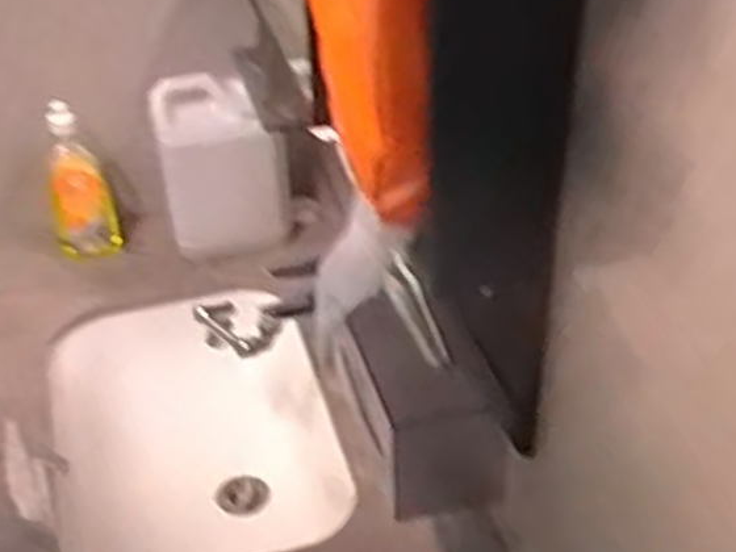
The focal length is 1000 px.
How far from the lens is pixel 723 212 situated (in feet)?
1.447

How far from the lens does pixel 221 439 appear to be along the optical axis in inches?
49.15

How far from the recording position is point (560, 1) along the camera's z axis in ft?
1.890

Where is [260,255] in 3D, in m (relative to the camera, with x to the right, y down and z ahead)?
(-0.141, -0.026, 1.328)

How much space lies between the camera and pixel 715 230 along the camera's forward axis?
0.447 meters

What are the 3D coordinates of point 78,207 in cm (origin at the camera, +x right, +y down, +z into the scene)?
(-35.6, -8.4, 124.7)

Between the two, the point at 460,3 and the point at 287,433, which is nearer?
the point at 460,3

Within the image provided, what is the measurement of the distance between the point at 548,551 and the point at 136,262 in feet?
2.369

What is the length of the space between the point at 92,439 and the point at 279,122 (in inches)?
17.78

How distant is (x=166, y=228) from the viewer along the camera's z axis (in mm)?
1338

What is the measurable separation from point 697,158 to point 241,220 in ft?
3.126

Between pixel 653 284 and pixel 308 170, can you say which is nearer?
pixel 653 284

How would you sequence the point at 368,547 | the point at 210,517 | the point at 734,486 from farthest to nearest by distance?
the point at 210,517, the point at 368,547, the point at 734,486

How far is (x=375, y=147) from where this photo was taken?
0.645 meters

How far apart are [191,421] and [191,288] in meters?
0.169

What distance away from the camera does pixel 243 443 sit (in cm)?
124.7

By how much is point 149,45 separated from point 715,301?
0.967 metres

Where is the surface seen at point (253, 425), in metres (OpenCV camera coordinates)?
(-0.145, 0.189, 1.264)

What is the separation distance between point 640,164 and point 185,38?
869mm

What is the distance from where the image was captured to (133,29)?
1.267m

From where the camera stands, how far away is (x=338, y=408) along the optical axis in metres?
1.102

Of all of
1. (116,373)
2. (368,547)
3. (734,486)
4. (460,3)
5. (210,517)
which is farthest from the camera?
(116,373)

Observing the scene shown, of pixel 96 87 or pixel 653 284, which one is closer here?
pixel 653 284
